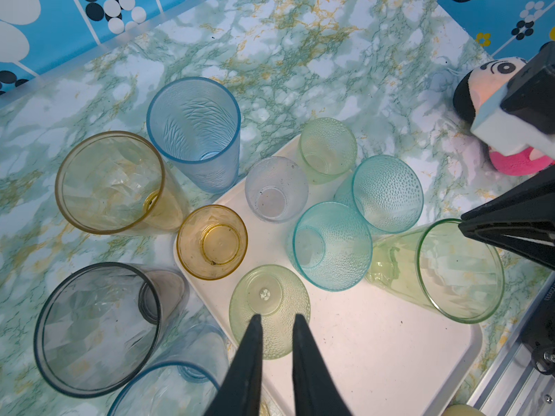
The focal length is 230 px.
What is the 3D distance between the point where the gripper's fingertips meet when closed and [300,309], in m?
0.140

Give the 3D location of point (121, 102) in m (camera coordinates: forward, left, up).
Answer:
(0.344, 0.238, 0.151)

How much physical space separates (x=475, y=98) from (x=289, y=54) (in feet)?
0.991

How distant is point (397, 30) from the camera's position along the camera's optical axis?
17.05 inches

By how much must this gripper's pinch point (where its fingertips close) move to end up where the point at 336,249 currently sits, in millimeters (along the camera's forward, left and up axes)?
(128, -58, 9)

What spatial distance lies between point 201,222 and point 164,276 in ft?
0.215

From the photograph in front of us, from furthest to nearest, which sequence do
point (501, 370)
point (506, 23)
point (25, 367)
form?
point (506, 23)
point (501, 370)
point (25, 367)

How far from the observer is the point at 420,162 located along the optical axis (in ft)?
1.266

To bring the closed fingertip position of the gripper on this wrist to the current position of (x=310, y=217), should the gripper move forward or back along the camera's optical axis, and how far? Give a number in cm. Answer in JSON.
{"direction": "forward", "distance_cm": 12.9}

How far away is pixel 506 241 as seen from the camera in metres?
0.192

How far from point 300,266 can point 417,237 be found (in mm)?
108

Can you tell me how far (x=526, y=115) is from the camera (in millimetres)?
122

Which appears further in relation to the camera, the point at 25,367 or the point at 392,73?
the point at 392,73

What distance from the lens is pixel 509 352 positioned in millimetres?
347

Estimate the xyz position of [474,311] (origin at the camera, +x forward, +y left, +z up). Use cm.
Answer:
(20.3, -16.6, -8.1)

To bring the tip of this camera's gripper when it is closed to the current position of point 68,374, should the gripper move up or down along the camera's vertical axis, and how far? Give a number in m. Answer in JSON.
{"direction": "down", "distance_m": 0.066}

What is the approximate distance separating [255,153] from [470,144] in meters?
0.375

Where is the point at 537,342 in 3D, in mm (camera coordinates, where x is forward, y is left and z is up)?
(344, -368, -179)

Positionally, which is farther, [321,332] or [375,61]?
[375,61]

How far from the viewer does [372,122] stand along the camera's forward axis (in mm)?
389

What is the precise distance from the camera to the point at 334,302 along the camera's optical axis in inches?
12.90

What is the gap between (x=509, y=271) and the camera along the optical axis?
36.9 centimetres

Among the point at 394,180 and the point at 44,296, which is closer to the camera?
the point at 394,180

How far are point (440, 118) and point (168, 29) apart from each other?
1.617 ft

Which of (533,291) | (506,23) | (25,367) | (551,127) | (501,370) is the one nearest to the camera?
(551,127)

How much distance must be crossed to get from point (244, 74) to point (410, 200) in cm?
31.0

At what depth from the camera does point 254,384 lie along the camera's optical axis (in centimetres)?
6.9
